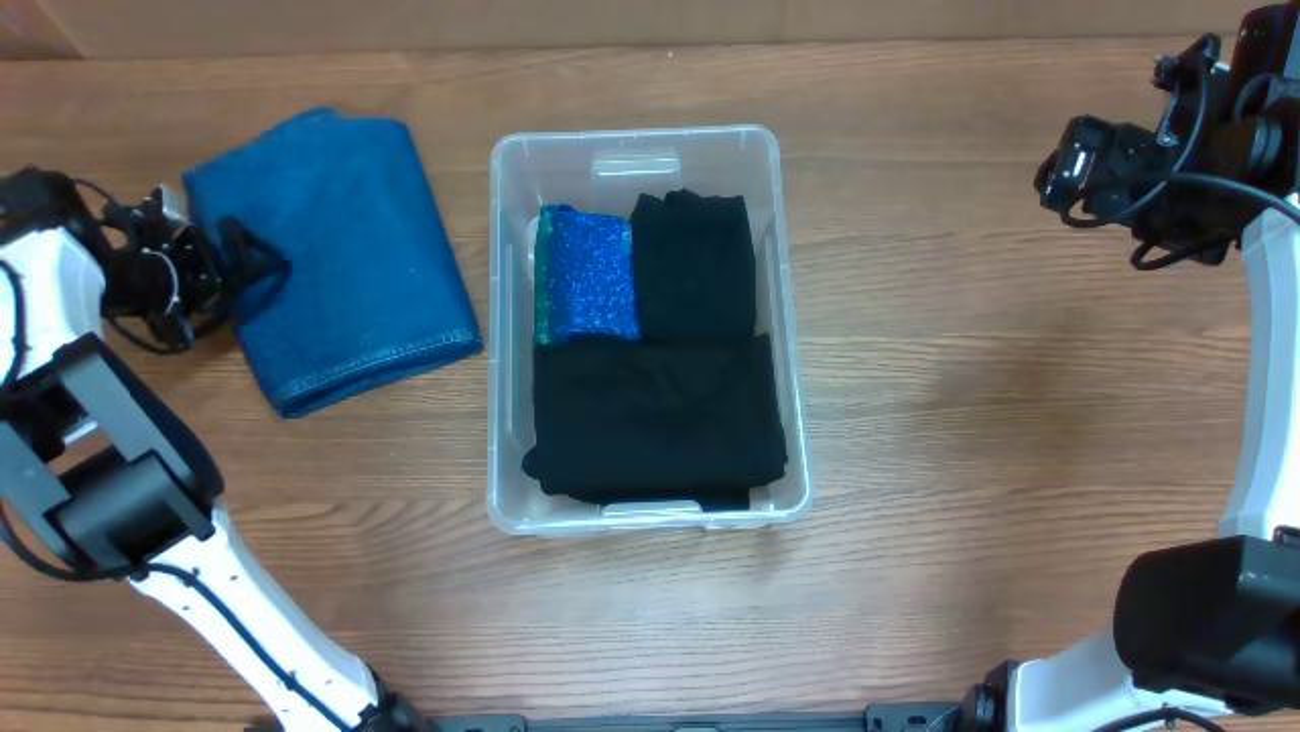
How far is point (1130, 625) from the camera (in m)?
0.49
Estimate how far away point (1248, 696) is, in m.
0.46
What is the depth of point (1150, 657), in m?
0.46
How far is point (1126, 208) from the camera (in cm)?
64.0
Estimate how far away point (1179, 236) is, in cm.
64.6
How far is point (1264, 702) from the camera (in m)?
0.47
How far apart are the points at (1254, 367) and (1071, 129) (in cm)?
24.7
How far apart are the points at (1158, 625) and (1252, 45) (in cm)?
34.6
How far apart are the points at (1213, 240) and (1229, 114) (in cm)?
10.5
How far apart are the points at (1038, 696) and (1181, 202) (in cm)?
34.4
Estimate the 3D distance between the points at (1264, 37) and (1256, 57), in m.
0.01
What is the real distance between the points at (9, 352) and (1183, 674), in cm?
68.1
